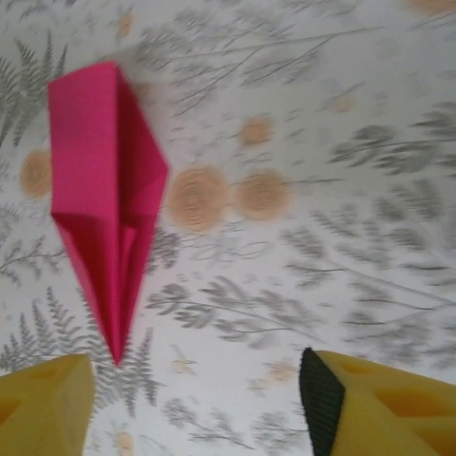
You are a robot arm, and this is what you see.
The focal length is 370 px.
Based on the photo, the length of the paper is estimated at 19 cm.
